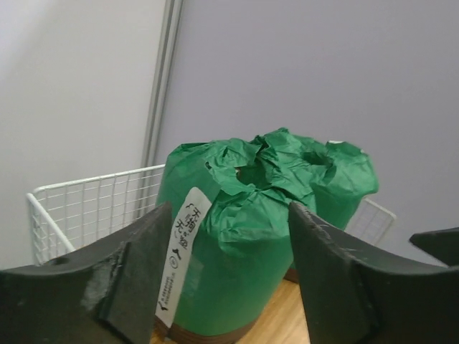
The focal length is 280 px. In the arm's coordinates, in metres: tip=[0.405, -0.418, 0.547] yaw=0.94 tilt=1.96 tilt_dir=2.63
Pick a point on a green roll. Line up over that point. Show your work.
Green roll: at (228, 257)
Going straight down, the gripper lands at: (219, 235)
Error right in the image ≈ 0.009 m
Error up in the image ≈ -0.005 m
Image right, in the arm's axes = (cos(yaw), sin(yaw)) = (cos(0.94), sin(0.94)) = (0.590, 0.808)
Image up, in the arm's axes = (-sin(yaw), cos(yaw)) = (-0.808, 0.590)
Move = error right × image right + error up × image up = 0.009 × (0.590, 0.808) + (-0.005) × (-0.808, 0.590) = (0.009, 0.004) m
New position = tip + move = (0.405, -0.418) + (0.009, 0.004) = (0.414, -0.414) m
Distance to move = √(0.009² + 0.004²) = 0.010 m
Lined up already (within 0.02 m)? 0.010 < 0.02, so yes
